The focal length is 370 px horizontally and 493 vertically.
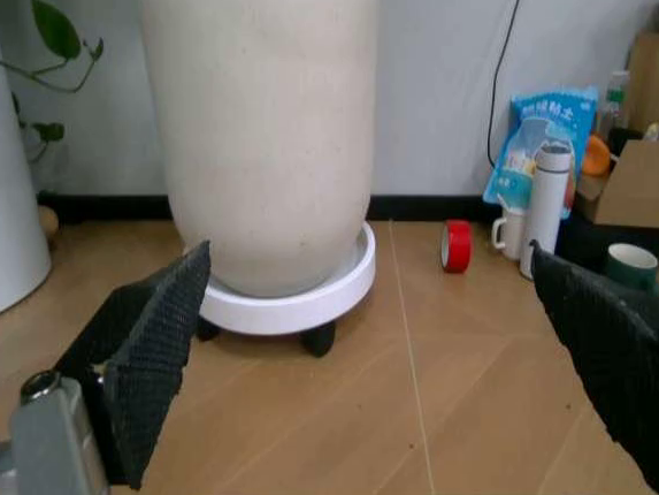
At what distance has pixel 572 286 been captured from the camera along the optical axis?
0.343 ft

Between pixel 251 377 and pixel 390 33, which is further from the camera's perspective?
pixel 390 33

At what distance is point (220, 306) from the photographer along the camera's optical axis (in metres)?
0.628

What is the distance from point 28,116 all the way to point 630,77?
164.4 cm

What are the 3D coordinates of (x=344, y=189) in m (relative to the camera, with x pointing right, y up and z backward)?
(0.024, 0.070, -0.596)

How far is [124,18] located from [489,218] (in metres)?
1.101

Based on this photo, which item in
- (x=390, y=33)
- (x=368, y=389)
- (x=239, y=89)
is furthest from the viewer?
(x=390, y=33)

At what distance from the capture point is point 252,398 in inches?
24.00

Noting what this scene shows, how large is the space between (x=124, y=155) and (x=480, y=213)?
1.067 m

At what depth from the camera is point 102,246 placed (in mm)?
1029

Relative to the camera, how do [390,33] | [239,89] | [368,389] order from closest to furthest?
[239,89] < [368,389] < [390,33]

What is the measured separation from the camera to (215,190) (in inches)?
21.81

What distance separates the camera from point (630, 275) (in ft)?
2.320

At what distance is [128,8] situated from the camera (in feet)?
3.214

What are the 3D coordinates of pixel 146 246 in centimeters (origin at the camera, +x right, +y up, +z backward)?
(-50.7, 0.1, -102.5)

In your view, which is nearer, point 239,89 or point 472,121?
point 239,89

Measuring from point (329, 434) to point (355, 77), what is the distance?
1.321 ft

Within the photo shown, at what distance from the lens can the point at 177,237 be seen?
107.4 cm

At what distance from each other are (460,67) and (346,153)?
564 mm

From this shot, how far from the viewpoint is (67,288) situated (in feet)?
2.871

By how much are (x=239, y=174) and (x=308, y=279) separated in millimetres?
181

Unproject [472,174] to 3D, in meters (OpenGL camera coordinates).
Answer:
(0.411, 0.158, -1.068)

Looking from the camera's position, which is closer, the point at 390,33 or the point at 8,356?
the point at 8,356
